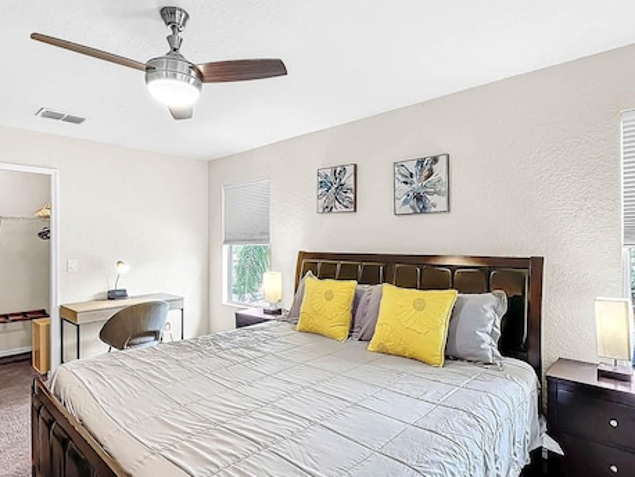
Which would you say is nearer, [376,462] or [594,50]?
[376,462]

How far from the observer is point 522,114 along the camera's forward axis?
287 centimetres

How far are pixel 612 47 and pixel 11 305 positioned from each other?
21.8 ft

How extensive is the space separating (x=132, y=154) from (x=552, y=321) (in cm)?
449

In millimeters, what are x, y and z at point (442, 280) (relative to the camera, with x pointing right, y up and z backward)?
(923, -319, -3042)

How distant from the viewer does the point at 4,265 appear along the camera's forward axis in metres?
5.01

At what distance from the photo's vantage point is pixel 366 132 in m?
3.75

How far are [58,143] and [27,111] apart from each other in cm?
76

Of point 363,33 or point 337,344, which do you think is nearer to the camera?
point 363,33

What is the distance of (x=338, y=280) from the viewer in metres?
3.48

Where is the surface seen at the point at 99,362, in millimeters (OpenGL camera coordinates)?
(-1295, -735, -2280)

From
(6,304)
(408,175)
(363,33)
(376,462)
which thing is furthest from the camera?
(6,304)

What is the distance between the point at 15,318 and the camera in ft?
15.6

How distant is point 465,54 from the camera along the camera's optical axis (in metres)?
2.58

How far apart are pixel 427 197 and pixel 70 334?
3.89 m

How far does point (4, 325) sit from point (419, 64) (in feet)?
18.7

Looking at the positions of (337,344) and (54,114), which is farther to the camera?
(54,114)

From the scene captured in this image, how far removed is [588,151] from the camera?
261 centimetres

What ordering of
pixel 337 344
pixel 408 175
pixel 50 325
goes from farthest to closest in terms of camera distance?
1. pixel 50 325
2. pixel 408 175
3. pixel 337 344

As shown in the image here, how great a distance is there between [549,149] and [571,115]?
0.74 ft

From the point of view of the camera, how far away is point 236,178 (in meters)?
5.03

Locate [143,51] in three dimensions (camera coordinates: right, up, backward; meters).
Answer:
(-1.06, 1.13, -2.41)

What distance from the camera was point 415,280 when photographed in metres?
3.17
